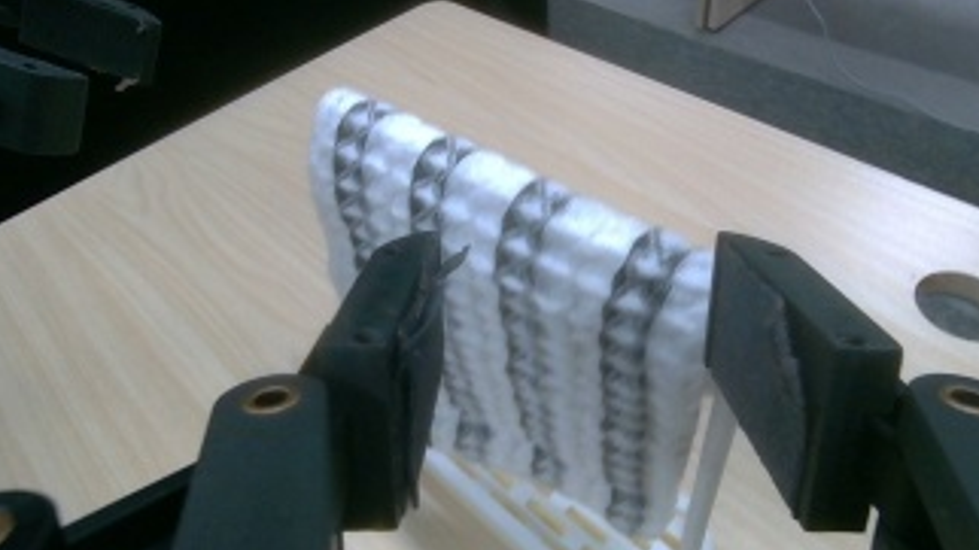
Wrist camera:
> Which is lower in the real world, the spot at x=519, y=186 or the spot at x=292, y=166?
spot at x=292, y=166
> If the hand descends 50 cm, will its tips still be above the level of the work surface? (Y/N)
N
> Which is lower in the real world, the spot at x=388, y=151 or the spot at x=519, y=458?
spot at x=519, y=458
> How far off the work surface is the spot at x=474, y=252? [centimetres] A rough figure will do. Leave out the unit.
18
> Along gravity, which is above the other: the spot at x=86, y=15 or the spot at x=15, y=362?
spot at x=86, y=15
